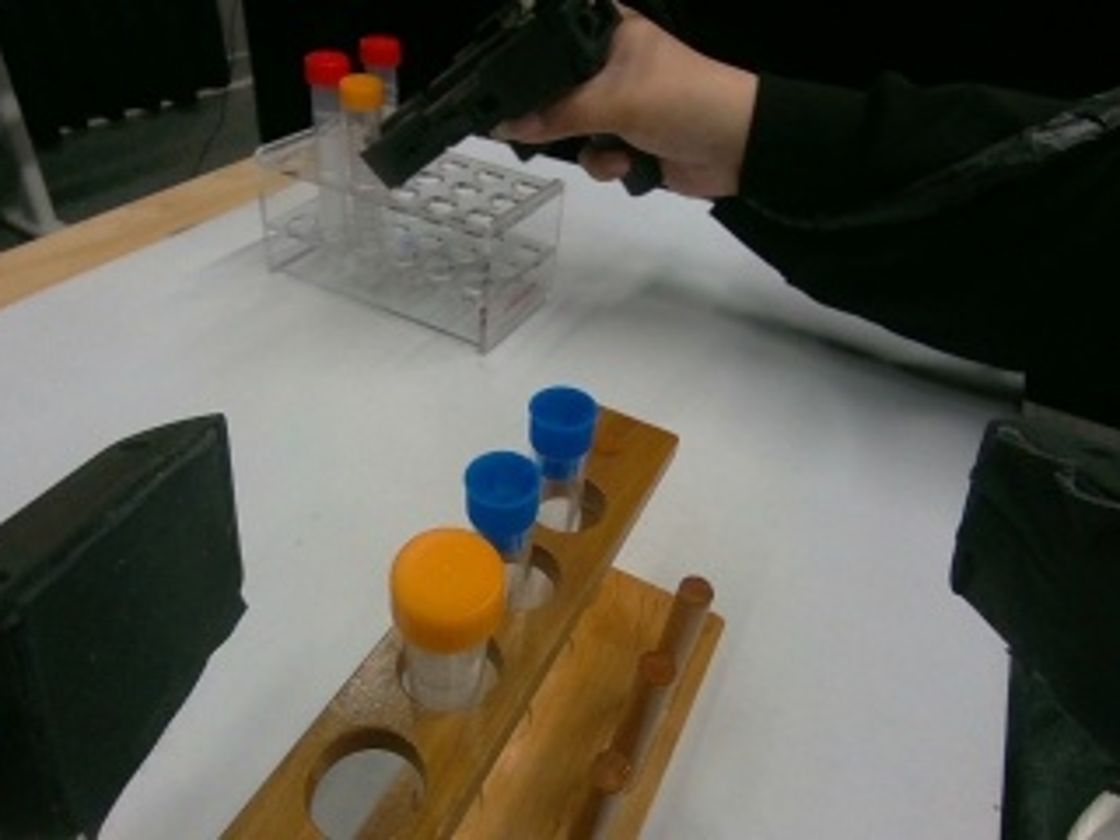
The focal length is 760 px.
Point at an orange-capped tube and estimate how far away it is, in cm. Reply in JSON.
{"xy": [449, 565], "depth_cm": 13.7}
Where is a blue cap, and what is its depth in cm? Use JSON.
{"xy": [502, 477], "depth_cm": 16.2}
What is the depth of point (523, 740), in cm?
22.8
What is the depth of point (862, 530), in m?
0.330
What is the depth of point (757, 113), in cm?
35.6
